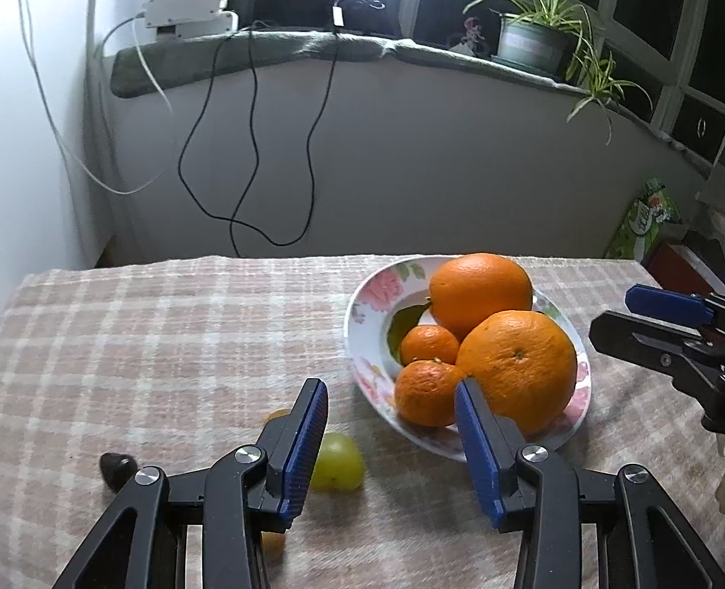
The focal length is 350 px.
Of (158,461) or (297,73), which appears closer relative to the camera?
(158,461)

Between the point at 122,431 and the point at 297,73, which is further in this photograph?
the point at 297,73

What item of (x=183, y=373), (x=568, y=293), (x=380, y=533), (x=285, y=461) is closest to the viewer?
(x=285, y=461)

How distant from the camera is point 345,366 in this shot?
0.238 meters

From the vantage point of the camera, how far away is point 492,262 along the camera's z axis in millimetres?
226

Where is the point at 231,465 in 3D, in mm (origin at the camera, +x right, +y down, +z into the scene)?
(-33, 41, 75)

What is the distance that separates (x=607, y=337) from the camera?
0.399ft

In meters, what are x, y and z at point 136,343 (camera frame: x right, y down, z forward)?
(-0.171, 0.036, 0.224)

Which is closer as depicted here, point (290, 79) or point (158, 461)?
point (158, 461)

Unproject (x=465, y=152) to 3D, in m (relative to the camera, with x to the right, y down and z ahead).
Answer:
(0.177, -0.251, 0.564)

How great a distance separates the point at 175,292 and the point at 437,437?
23.1 cm

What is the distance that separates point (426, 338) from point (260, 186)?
0.427 metres

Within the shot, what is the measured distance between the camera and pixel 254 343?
0.795ft

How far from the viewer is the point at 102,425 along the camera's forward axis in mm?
172

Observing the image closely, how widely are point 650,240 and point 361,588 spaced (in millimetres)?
948

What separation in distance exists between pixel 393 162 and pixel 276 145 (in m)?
0.195

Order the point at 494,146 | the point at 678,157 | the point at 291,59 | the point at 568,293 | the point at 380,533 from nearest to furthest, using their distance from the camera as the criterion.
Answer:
the point at 380,533 < the point at 568,293 < the point at 291,59 < the point at 494,146 < the point at 678,157

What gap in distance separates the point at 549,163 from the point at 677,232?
0.490 metres

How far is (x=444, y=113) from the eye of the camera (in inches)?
20.08

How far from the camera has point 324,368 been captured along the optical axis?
0.769ft

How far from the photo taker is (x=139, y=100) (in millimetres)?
390

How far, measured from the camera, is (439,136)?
0.537 meters

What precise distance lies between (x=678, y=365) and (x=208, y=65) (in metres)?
0.566
